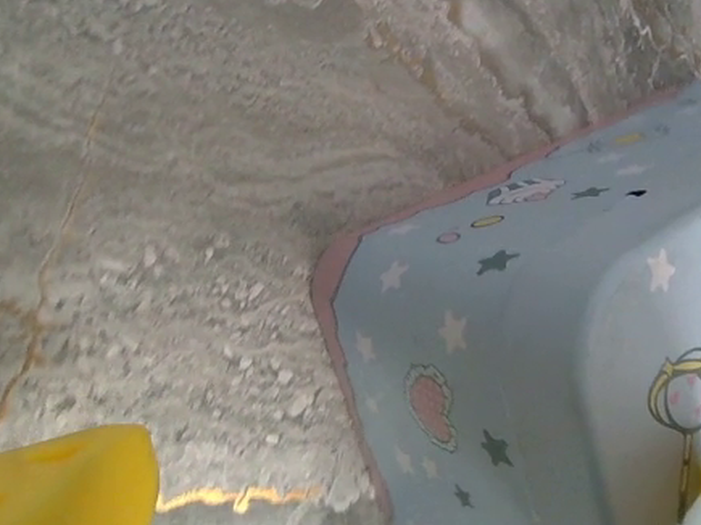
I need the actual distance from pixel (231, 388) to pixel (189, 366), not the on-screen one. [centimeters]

1.0 cm

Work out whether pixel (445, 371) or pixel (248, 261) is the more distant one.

pixel (248, 261)

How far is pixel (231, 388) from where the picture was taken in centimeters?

13.3 cm

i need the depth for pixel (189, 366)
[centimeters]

12.8 cm

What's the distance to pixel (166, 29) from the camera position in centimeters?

11.9 cm

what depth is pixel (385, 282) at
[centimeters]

11.7 cm

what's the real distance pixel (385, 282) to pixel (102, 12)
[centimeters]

7.0 cm

